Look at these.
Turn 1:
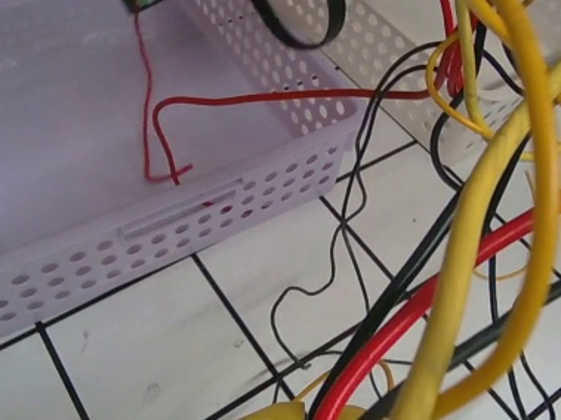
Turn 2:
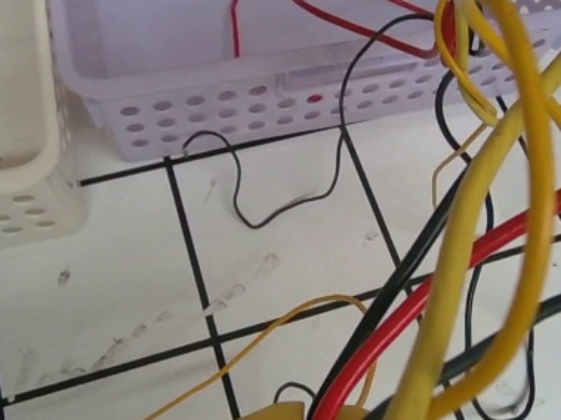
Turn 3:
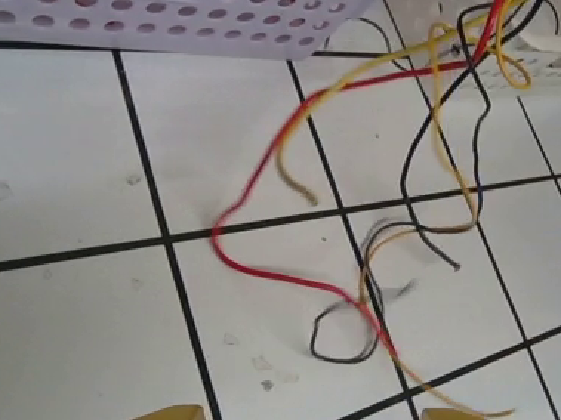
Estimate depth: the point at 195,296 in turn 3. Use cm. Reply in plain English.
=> Looking through the camera, the point at 195,296 in turn 3 is about 25.6 centimeters away.
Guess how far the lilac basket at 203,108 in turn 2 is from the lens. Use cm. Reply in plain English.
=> Looking through the camera, the lilac basket at 203,108 in turn 2 is about 27.4 centimeters away.
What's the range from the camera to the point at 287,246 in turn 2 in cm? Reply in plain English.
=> The depth at the point at 287,246 in turn 2 is 30.1 centimeters.
